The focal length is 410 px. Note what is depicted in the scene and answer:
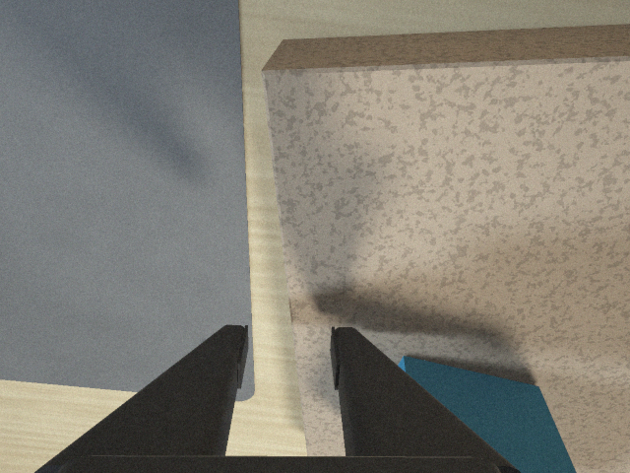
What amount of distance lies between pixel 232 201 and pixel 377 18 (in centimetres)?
7.6

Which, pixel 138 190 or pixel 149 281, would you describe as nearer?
pixel 138 190

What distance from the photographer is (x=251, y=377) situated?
209 millimetres

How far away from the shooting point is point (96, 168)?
146 mm

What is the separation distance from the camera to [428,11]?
112 mm

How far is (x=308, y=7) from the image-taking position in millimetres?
114

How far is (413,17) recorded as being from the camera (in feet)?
0.372

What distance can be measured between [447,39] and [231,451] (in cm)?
24.8

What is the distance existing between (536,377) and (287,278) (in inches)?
3.57

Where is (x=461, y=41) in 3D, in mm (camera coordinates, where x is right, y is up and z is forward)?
(36, 48, 102)

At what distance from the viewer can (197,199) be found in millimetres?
151

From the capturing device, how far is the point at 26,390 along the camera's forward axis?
229 mm

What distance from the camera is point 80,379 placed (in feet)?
0.719

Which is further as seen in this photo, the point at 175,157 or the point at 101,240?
the point at 101,240

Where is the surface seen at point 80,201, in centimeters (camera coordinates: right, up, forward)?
(-8.7, 1.3, 15.4)

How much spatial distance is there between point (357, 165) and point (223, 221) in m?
0.073

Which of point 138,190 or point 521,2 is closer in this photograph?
point 521,2

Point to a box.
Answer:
(462, 214)
